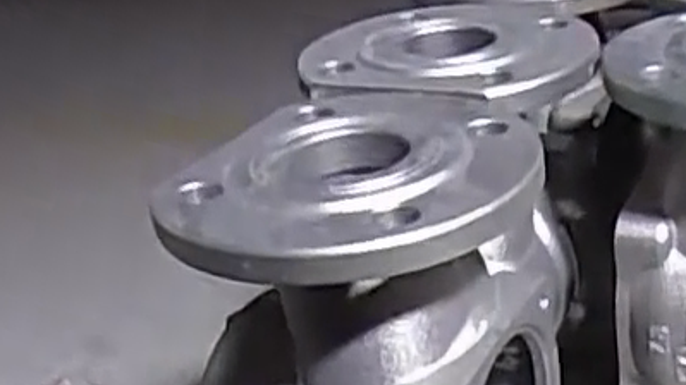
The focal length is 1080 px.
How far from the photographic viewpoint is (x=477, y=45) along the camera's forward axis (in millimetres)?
562

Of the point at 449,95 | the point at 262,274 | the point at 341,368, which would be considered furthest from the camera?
the point at 449,95

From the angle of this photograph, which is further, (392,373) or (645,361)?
(645,361)

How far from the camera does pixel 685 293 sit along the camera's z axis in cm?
52.6

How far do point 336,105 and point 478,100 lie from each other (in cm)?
6.8

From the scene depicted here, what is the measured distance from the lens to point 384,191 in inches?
16.25

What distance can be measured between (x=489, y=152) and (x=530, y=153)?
0.021 m

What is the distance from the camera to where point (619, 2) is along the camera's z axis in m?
0.631

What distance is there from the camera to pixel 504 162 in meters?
0.428

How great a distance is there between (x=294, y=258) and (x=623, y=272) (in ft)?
0.734

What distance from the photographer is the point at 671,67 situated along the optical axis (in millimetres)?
501

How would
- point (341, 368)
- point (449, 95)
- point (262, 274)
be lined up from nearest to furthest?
point (262, 274) < point (341, 368) < point (449, 95)

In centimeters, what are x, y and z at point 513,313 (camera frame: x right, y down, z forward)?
(7.5, 5.4, 47.3)

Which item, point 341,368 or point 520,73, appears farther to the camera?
point 520,73

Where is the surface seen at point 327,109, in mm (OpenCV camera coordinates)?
(-6, -39, 515)

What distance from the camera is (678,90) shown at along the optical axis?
476 millimetres

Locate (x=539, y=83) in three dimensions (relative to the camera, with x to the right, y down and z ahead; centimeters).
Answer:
(9.5, -5.3, 51.9)

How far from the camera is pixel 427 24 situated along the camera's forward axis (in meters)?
0.597

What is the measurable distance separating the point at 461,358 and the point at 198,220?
0.120 meters

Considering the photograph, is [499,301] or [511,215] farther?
[499,301]

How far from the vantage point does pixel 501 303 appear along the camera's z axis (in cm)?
47.2

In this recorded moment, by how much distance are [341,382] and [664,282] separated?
0.613 feet

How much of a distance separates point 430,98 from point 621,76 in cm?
9.3
